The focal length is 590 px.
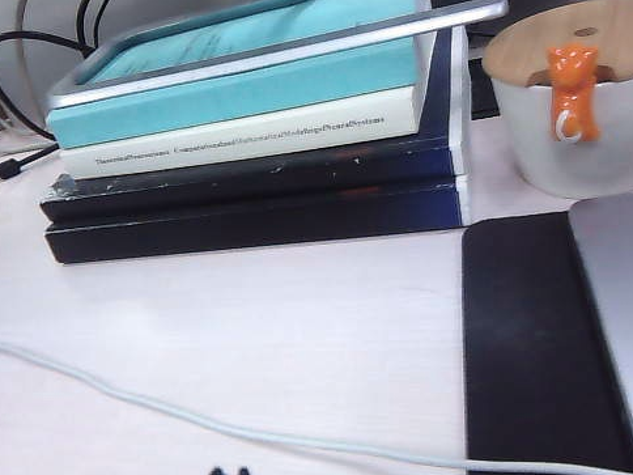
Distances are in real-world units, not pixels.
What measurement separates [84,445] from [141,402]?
0.033 metres

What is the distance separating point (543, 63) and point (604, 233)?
9.2 centimetres

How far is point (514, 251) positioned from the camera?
12.36 inches

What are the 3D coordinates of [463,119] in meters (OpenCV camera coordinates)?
(0.089, -0.071, 0.367)

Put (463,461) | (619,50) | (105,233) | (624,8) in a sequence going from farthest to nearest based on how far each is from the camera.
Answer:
(105,233) > (624,8) > (619,50) > (463,461)

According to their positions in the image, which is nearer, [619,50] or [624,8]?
[619,50]

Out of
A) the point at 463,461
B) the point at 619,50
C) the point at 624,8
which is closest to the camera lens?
the point at 463,461

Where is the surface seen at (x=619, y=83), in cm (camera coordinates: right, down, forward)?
(14.2, -7.2, 28.8)

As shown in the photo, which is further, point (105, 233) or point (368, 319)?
point (105, 233)

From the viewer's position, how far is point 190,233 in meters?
0.393

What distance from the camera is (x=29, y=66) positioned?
65.7cm

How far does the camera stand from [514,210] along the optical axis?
34.9cm

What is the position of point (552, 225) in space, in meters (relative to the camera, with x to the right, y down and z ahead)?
(0.126, -0.006, 0.324)

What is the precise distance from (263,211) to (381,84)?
0.342ft

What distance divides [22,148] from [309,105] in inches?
17.60

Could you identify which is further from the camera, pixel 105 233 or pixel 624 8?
pixel 105 233

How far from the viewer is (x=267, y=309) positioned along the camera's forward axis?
1.091ft

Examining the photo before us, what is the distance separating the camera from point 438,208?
1.133 feet

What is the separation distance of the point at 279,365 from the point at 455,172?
146 mm

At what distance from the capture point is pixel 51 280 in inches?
16.48

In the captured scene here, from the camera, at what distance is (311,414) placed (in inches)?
10.46

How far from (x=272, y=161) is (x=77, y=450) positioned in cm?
19.8

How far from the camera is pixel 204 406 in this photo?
28.6cm
